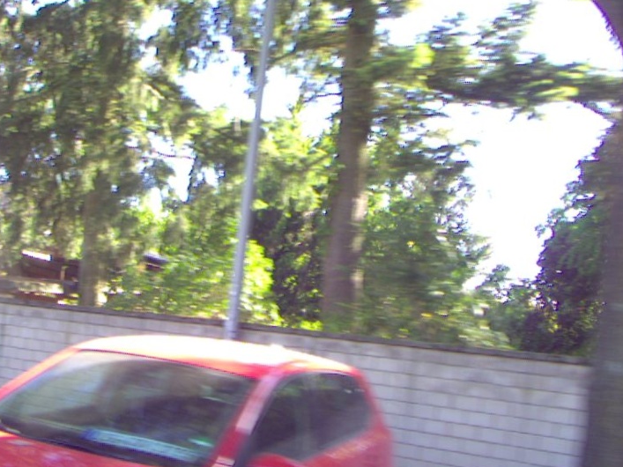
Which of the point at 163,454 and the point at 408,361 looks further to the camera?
the point at 408,361

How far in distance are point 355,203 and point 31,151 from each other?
3809 millimetres

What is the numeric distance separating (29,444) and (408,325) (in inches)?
217

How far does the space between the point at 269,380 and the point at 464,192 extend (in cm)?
486

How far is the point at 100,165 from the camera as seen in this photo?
32.6ft

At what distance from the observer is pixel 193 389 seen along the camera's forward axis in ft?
14.5

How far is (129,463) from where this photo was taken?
341 centimetres

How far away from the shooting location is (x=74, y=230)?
13900mm

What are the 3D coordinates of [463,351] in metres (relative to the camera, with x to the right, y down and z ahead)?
(1.33, 1.03, 8.07)

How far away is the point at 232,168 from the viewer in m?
12.6

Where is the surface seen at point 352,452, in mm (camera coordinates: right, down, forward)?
(231, 1188, 4904)

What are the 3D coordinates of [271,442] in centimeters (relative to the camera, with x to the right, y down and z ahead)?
(-19, 95, 409)

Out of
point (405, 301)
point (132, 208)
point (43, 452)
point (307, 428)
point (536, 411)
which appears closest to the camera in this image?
point (43, 452)

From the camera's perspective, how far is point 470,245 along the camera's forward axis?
27.7ft

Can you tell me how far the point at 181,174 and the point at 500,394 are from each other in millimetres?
5375

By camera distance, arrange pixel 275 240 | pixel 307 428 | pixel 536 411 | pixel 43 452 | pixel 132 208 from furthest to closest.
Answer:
1. pixel 275 240
2. pixel 132 208
3. pixel 536 411
4. pixel 307 428
5. pixel 43 452

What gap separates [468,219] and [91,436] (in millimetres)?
5591

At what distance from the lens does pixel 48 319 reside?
9.87 m

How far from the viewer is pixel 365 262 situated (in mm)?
8545

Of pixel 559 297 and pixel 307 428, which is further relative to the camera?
pixel 559 297

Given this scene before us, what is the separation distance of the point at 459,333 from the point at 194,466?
520 centimetres

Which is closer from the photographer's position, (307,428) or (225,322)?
(307,428)

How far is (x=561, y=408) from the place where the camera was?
25.4 ft
